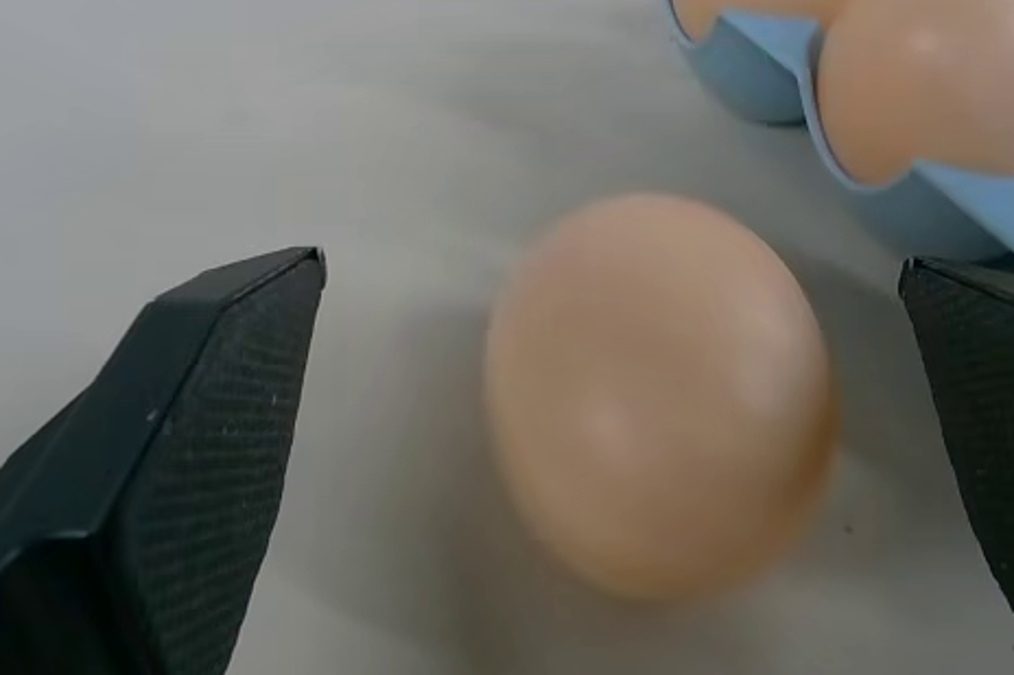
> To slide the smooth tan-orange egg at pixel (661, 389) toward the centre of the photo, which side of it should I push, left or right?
right
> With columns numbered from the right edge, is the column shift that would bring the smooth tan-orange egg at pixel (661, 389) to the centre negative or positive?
positive
